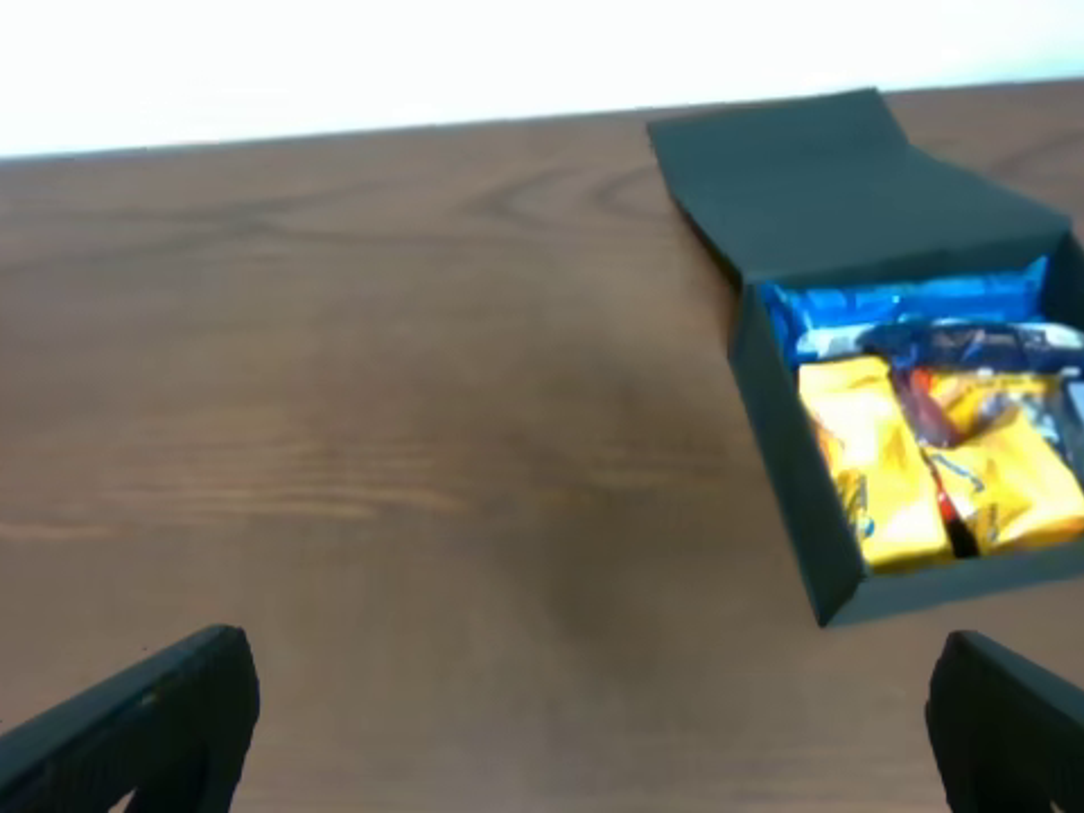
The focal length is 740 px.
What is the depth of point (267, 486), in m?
0.451
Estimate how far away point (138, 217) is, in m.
0.576
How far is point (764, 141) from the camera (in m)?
0.579
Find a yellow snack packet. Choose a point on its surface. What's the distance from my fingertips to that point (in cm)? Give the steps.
Where the fingertips would meet: at (579, 666), depth ~ 9.5 cm
Yellow snack packet: at (884, 482), depth ~ 35.7 cm
Ahead = object depth - fingertip depth = 35.7 - 9.5 = 26.2 cm
Right of the fingertips ~ 14.6 cm
Down from the fingertips ~ 0.3 cm
Distance = sqrt(ahead**2 + right**2 + down**2) = sqrt(26.2**2 + 14.6**2 + 0.3**2) = 30.0 cm
